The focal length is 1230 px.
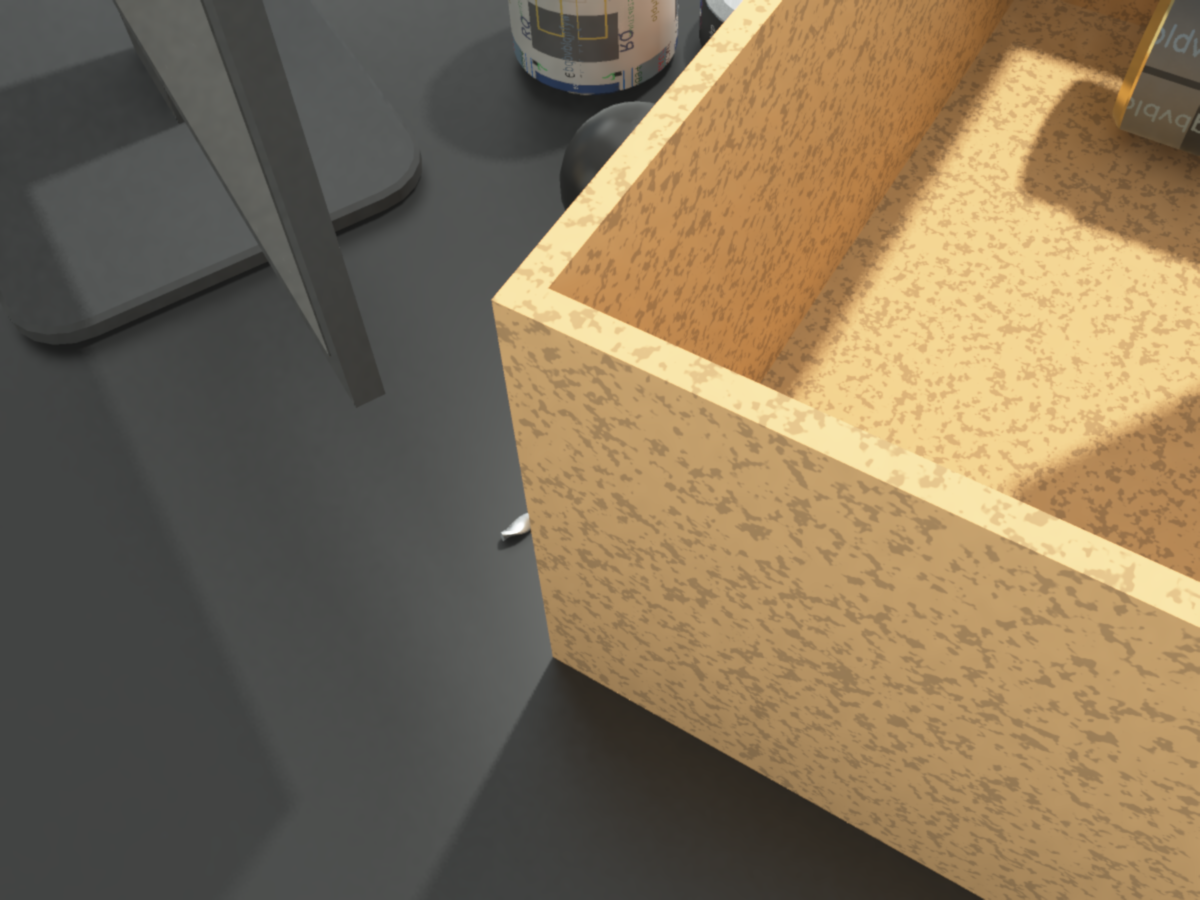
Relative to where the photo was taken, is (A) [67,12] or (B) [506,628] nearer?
(B) [506,628]

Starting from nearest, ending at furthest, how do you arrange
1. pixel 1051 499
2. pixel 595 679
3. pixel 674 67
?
pixel 595 679 → pixel 1051 499 → pixel 674 67

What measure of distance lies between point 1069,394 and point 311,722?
0.274 metres

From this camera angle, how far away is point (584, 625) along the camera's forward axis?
0.346 m

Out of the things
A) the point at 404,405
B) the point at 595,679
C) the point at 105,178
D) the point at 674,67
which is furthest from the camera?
the point at 674,67

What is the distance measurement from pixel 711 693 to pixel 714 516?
3.63 inches

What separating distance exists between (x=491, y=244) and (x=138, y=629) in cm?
19.2

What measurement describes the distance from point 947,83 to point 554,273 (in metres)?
0.311

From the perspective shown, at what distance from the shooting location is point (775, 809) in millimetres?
353

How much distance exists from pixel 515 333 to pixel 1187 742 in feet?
0.480

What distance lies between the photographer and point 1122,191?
47.5 centimetres

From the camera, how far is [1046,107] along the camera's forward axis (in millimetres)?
502

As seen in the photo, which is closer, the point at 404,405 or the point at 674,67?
the point at 404,405

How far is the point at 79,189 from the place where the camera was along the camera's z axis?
488 millimetres

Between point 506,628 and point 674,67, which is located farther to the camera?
point 674,67

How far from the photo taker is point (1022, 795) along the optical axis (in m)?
0.276

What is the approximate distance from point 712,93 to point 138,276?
274 millimetres

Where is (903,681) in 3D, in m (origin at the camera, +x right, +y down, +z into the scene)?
(0.066, 0.050, 0.266)

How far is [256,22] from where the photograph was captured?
0.211 meters

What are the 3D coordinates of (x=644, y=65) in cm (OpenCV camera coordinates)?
(1.8, -15.9, 50.9)

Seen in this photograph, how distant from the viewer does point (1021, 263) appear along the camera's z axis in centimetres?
45.7

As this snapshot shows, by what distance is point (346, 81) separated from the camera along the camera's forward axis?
0.517 metres

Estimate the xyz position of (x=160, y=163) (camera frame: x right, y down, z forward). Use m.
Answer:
(-0.176, -0.115, 0.494)
